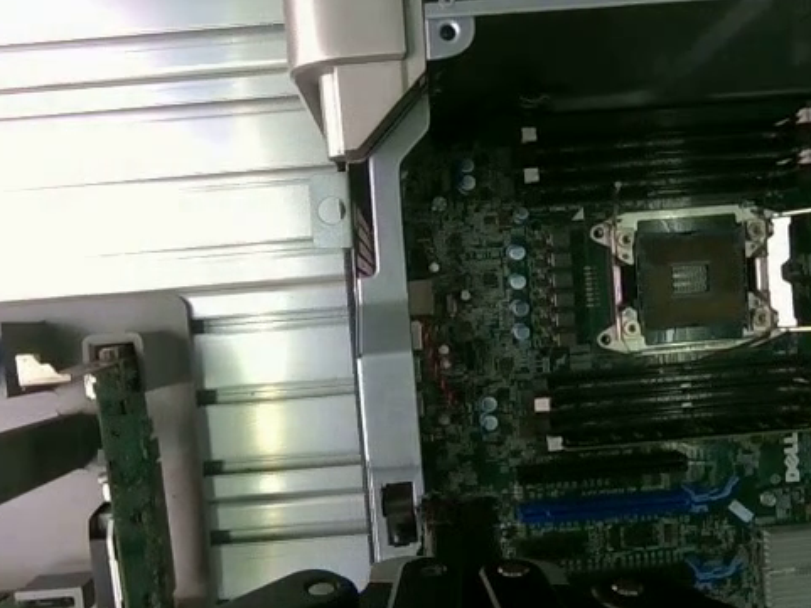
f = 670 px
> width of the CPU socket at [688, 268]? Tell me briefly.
Approximately 0.080 meters.
